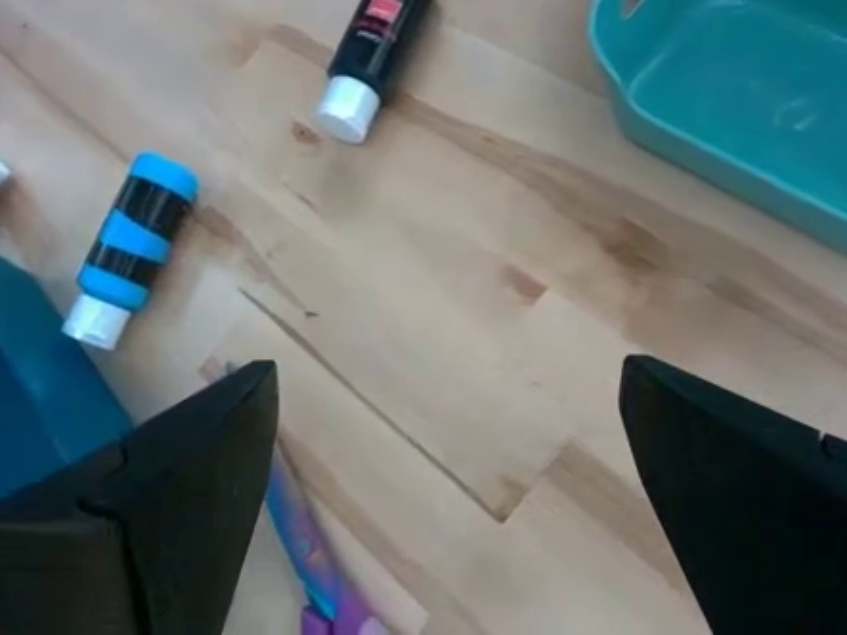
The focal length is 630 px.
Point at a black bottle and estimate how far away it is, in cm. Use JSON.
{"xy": [379, 39], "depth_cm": 29.9}
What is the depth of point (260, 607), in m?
0.258
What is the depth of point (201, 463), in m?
0.073
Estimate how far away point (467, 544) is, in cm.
24.2
